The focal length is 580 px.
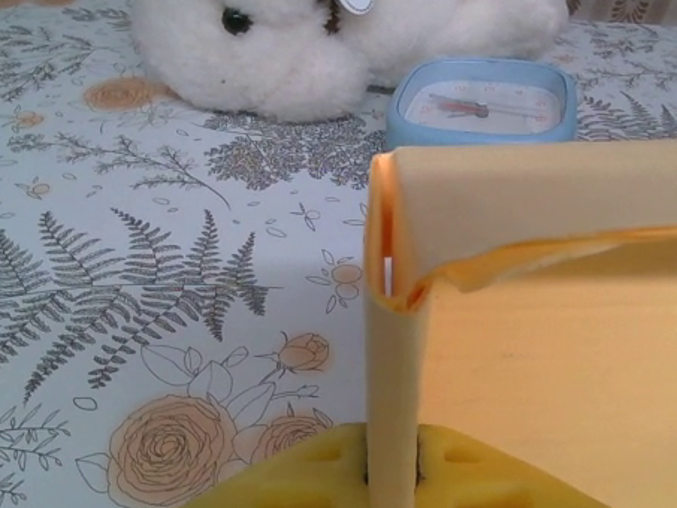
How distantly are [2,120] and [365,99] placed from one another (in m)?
0.205

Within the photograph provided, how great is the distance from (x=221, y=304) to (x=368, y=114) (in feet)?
0.535

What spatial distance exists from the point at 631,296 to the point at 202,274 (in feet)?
0.611

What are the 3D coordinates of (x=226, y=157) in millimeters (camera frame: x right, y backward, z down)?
(-59, -313, -51)

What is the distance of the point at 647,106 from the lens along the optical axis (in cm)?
36.9

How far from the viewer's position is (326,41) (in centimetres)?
30.9

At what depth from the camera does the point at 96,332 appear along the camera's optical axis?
0.230 m

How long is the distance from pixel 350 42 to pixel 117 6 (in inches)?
8.94

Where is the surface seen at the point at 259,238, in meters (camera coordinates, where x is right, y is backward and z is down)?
(-0.036, -0.269, -0.007)

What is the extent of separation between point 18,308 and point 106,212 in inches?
2.41

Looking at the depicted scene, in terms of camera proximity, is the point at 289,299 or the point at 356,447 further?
the point at 289,299

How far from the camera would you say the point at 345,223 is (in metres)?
0.278

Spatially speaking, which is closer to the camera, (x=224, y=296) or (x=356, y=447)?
(x=356, y=447)

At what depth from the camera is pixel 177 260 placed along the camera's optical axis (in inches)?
10.15

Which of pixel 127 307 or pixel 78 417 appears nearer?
pixel 78 417

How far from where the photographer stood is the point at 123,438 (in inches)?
7.82

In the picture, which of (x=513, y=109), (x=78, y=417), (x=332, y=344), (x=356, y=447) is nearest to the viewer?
(x=356, y=447)

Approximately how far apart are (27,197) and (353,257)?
158 mm

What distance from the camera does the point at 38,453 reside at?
195 mm

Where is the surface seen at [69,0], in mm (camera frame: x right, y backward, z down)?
(-204, -452, -193)

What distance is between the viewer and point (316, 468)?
0.076 meters

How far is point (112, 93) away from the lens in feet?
1.171

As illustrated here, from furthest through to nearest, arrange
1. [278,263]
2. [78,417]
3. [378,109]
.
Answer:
[378,109] → [278,263] → [78,417]
